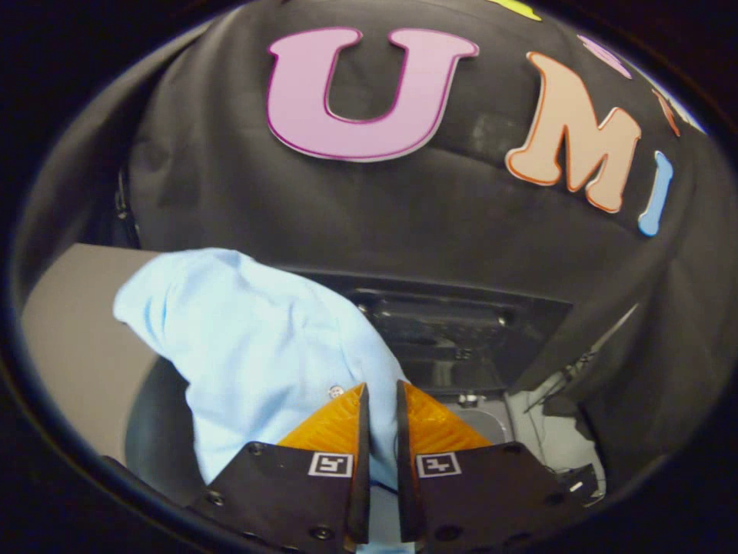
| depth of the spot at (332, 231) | 42.6 cm |
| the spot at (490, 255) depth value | 41.1 cm |
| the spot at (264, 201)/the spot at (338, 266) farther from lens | the spot at (338, 266) |
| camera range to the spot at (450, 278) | 45.5 cm |
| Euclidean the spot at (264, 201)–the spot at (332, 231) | 14.2 cm |
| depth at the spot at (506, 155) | 28.7 cm |
